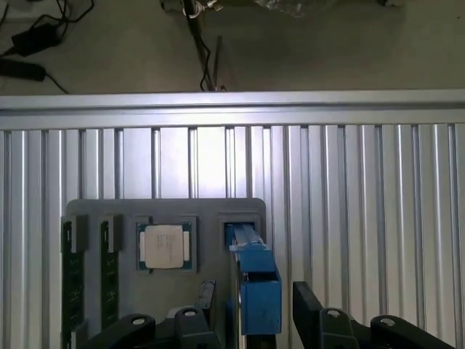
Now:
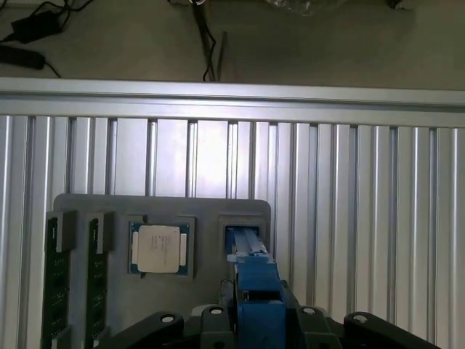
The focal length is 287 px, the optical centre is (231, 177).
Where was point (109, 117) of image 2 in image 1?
[115, 128]
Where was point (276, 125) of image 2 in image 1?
[269, 128]
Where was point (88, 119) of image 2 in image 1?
[96, 130]
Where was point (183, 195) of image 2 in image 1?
[186, 197]
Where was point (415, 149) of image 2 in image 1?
[399, 145]
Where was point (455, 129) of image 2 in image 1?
[435, 124]
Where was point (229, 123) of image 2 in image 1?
[226, 129]
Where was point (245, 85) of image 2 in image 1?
[239, 92]
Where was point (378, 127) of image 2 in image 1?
[363, 126]
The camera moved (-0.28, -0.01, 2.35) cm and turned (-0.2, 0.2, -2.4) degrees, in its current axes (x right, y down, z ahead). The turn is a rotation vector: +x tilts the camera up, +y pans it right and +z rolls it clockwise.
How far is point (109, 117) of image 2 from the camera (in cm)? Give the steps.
In image 1: (115, 128)
Lens distortion: small
With the camera's turn undone = (115, 128) rotated by (0.2, -0.2, 2.4) degrees = (116, 122)
Disparity in x = 116 - 109 = 7 px, too small to triangulate
Depth ~ 27.9 cm
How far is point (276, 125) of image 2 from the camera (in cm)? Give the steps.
In image 1: (269, 128)
Lens distortion: small
With the camera's turn undone = (269, 128) rotated by (0.2, -0.2, 2.4) degrees = (270, 129)
Disparity in x = 270 - 276 = -6 px, too small to triangulate
Depth ~ 28.3 cm
